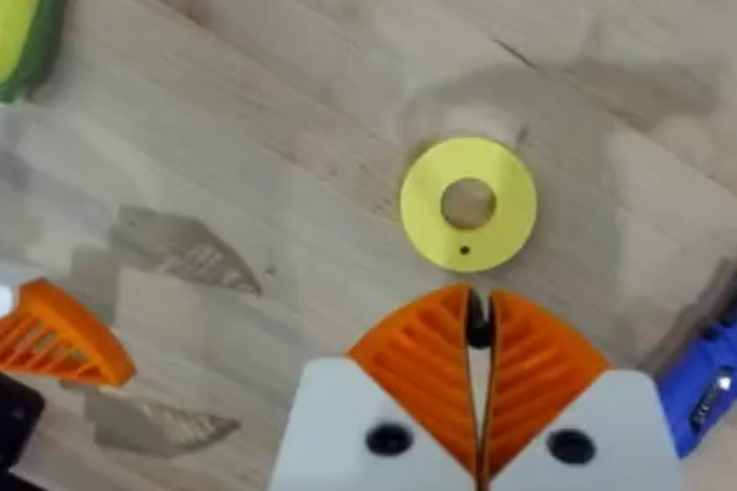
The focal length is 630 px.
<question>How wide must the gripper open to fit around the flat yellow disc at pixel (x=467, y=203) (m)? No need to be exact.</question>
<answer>0.09</answer>
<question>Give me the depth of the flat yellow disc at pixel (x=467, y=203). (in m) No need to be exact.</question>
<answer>0.42</answer>
